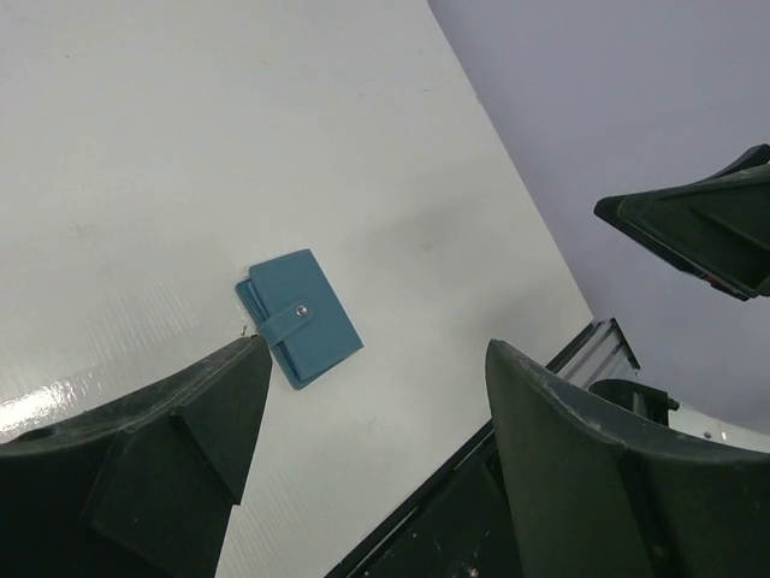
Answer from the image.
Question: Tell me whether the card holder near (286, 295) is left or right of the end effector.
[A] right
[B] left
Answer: [B]

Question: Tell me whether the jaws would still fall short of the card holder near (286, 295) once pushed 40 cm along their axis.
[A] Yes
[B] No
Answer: [B]

